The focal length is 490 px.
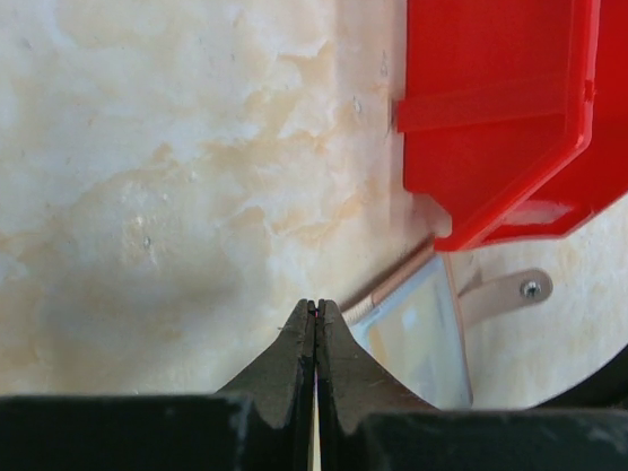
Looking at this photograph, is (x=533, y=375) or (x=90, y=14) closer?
(x=90, y=14)

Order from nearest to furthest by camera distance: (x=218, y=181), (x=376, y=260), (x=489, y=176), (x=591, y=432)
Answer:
(x=591, y=432), (x=218, y=181), (x=489, y=176), (x=376, y=260)

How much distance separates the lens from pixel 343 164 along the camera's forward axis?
0.636 feet

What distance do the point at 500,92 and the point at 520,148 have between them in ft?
0.071

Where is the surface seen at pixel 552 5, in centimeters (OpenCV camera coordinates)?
(7.9, -7.6, 16.1)

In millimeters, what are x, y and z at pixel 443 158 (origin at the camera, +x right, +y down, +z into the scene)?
(53, -31, 200)

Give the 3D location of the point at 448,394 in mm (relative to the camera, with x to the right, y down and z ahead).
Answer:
(71, 84, 255)

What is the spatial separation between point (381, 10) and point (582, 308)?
0.997 feet

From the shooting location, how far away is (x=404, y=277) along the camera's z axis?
8.84 inches

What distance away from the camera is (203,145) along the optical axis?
0.497 ft

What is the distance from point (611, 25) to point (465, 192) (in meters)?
0.131

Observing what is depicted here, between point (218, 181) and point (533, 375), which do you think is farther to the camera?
point (533, 375)

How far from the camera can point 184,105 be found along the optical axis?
14.7 cm

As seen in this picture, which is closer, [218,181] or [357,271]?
[218,181]

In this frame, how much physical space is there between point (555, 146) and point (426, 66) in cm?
7.1

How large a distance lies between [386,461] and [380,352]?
0.185 meters

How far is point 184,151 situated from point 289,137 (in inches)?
1.65

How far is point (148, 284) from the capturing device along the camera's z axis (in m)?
0.141

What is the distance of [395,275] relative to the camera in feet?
0.723

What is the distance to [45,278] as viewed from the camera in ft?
0.403

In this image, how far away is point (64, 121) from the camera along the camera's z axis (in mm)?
124

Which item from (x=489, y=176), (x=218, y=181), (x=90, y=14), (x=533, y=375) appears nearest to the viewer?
(x=90, y=14)

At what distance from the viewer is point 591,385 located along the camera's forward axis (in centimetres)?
22.5
